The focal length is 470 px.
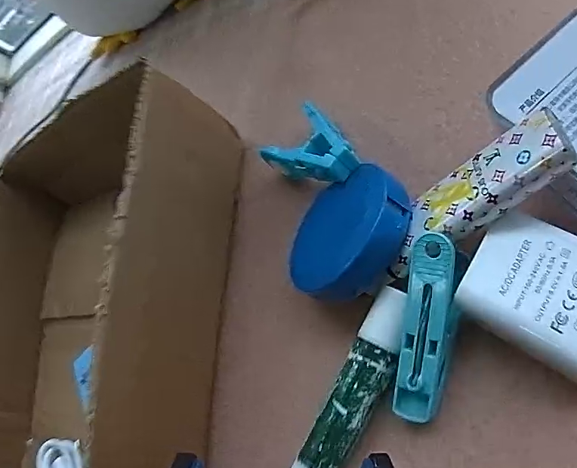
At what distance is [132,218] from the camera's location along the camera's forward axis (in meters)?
0.15

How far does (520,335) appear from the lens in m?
0.11

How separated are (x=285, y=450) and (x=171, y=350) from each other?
55mm

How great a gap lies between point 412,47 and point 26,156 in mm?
217

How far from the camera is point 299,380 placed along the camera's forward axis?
162 millimetres

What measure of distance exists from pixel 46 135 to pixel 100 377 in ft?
0.53

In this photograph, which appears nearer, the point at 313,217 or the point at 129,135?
the point at 313,217

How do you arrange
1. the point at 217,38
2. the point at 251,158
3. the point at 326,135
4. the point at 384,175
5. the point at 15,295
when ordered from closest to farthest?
the point at 384,175 < the point at 326,135 < the point at 251,158 < the point at 15,295 < the point at 217,38

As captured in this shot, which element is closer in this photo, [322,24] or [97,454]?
[97,454]

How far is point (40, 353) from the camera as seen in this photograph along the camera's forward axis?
10.33 inches

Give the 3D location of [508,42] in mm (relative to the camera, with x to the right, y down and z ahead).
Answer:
(90, -86, 170)

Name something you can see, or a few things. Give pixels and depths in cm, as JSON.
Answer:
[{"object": "green tube", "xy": [343, 407], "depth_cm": 13.6}]

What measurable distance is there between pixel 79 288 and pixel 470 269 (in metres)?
0.22

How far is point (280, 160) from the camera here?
0.604 feet

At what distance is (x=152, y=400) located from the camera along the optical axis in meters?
0.14

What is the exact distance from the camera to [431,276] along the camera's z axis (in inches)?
4.93

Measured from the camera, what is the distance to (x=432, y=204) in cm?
13.6

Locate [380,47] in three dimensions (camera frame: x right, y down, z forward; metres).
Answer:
(0.042, -0.089, 0.205)
